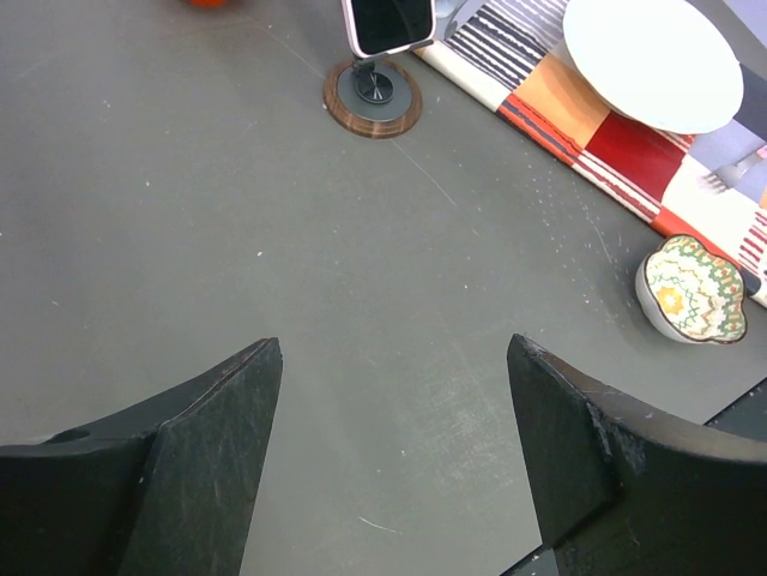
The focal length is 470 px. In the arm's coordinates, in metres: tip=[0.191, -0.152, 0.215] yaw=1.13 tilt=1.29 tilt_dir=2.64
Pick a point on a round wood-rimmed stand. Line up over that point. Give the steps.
Round wood-rimmed stand: pixel (372, 99)
Spot straight below the gripper: (338, 428)
Error right in the image ≈ 0.016 m
Error up in the image ≈ 0.290 m
Image right, in the arm's axes = (cos(yaw), sin(yaw)) = (cos(1.13), sin(1.13)) = (0.427, 0.904)
Image up, in the arm's axes = (-sin(yaw), cos(yaw)) = (-0.904, 0.427)
Move = error right * image right + error up * image up = 0.016 * (0.427, 0.904) + 0.290 * (-0.904, 0.427) = (-0.255, 0.138) m
Goal = tip + move = (0.191, -0.152) + (-0.255, 0.138) = (-0.064, -0.014) m
Distance to move = sqrt((-0.255)^2 + 0.138^2) = 0.290 m
Lined up already (within 0.02 m)? 0.290 >= 0.02, so no
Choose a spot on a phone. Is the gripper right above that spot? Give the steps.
Phone: pixel (381, 27)
Spot straight below the gripper: (338, 428)
Error right in the image ≈ 0.011 m
Error up in the image ≈ 0.287 m
Image right, in the arm's axes = (cos(yaw), sin(yaw)) = (cos(1.13), sin(1.13)) = (0.427, 0.904)
Image up, in the arm's axes = (-sin(yaw), cos(yaw)) = (-0.904, 0.427)
Move = error right * image right + error up * image up = 0.011 * (0.427, 0.904) + 0.287 * (-0.904, 0.427) = (-0.255, 0.132) m
Goal = tip + move = (0.191, -0.152) + (-0.255, 0.132) = (-0.064, -0.020) m
Distance to move = sqrt((-0.255)^2 + 0.132^2) = 0.287 m
Lined up (within 0.02 m)? 0.287 >= 0.02, so no
